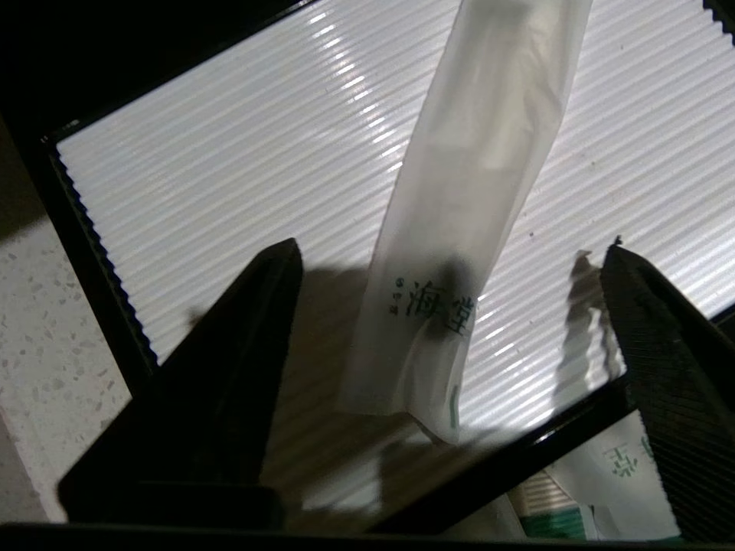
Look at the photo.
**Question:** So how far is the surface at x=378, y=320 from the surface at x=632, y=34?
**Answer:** about 5in

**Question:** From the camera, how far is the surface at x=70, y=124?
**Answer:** about 7in

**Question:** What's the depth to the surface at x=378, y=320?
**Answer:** about 5in

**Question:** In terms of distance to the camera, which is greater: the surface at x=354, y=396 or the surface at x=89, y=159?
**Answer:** the surface at x=89, y=159

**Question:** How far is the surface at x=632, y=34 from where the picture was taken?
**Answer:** about 6in

